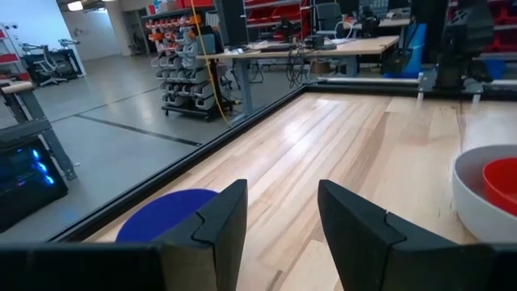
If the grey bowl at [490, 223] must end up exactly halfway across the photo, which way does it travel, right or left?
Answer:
Left.
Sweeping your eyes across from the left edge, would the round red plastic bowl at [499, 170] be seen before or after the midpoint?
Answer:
After.
